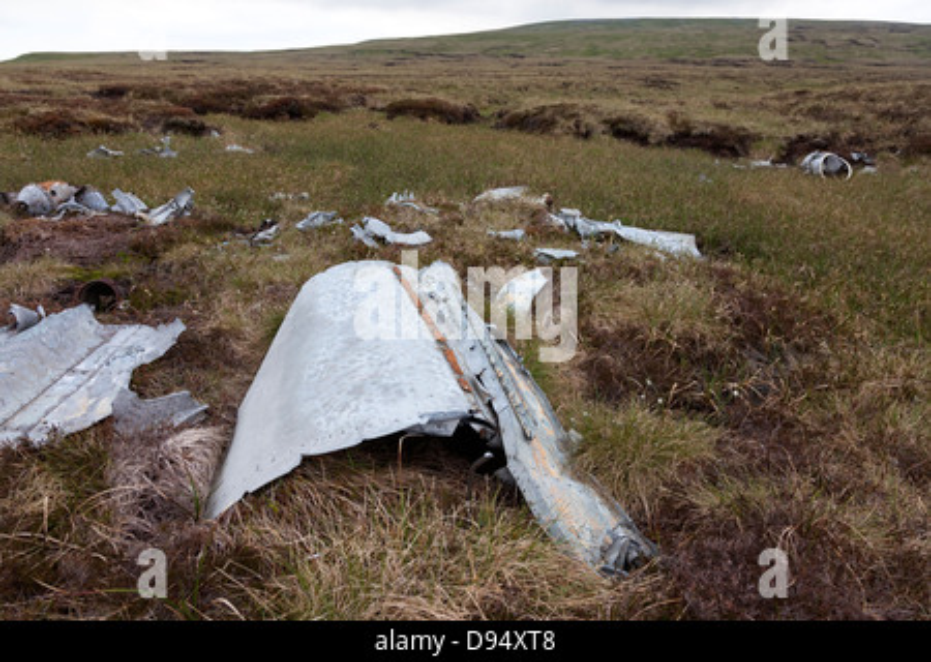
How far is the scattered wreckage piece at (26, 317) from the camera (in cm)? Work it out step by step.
Endpoints: (9, 314), (46, 314)
Real size: about 27.1 cm
Apparent size = 46 - 9 = 37 px
Focal length: about 540 px
Distance from the camera = focal length * real size / apparent size = 540 * 27.1 / 37 = 395.5 cm
